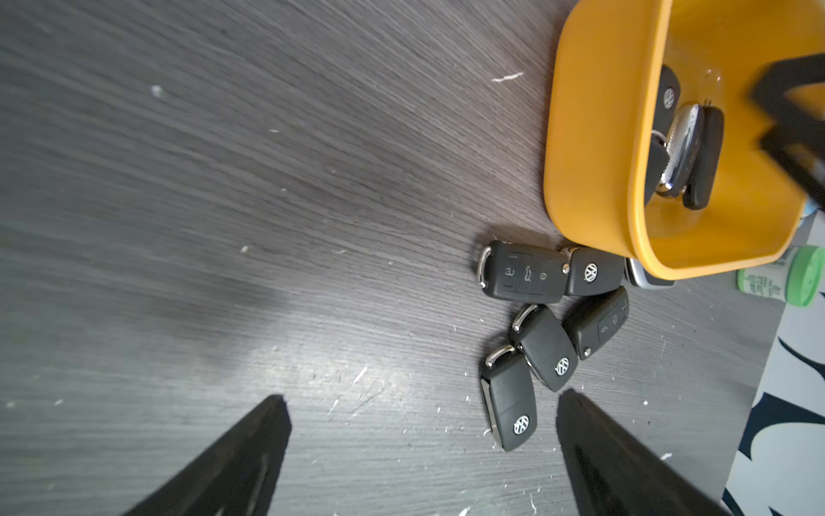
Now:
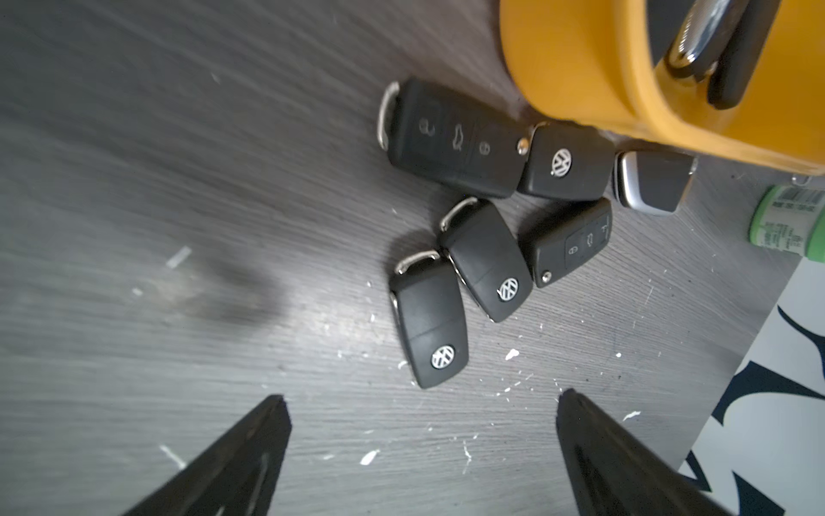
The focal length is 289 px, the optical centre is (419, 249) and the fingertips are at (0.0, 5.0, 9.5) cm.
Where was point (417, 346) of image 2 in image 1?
[503, 418]
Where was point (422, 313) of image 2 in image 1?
[507, 393]
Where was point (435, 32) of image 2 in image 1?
[504, 206]
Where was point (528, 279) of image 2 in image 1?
[575, 356]
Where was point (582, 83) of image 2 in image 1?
[601, 234]
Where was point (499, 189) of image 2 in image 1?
[553, 299]
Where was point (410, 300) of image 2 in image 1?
[499, 385]
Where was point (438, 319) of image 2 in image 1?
[518, 396]
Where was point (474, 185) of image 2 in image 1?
[538, 300]
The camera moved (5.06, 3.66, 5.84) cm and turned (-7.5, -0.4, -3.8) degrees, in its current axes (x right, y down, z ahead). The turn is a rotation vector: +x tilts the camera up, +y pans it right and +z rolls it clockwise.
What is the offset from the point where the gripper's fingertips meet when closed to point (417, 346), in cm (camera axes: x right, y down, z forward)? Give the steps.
Same point in image 1: (503, 418)
Lens distortion: small
With the camera's turn undone = (503, 418) rotated by (7.5, 0.4, 3.8) degrees = (490, 376)
Parallax in x = 490 - 417 = 73 px
Pixels from centre = 490 - 419 = 71 px
Depth = (focal length * move right - pixels from centre * move ahead) / parallax = (289 * 5.06 - 71 * 5.84) / 73 = (1462.34 - 414.64) / 73 = 1047.7 / 73 = 14.4 cm
Right of the camera ~ -0.1 cm
Down from the camera ~ 4.5 cm
From the fingertips = (right, down, depth) - fingertips = (-0.1, 4.5, 14.4) - (0.0, 5.0, 9.5) = (-0.1, -0.5, 4.9) cm
Is that point where the fingertips would close? no
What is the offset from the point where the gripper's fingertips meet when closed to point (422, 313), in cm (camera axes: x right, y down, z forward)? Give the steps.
Same point in image 1: (507, 393)
Lens distortion: small
With the camera's turn undone = (507, 393) rotated by (7.5, 0.4, 3.8) degrees = (496, 354)
Parallax in x = 496 - 422 = 74 px
Pixels from centre = 496 - 419 = 77 px
Depth = (focal length * move right - pixels from centre * move ahead) / parallax = (289 * 5.06 - 77 * 5.84) / 74 = (1462.34 - 449.68) / 74 = 1012.66 / 74 = 13.7 cm
Right of the camera ~ 0.1 cm
Down from the camera ~ 2.8 cm
From the fingertips = (right, down, depth) - fingertips = (0.1, 2.8, 13.7) - (0.0, 5.0, 9.5) = (0.1, -2.2, 4.2) cm
Is that point where the fingertips would close? no
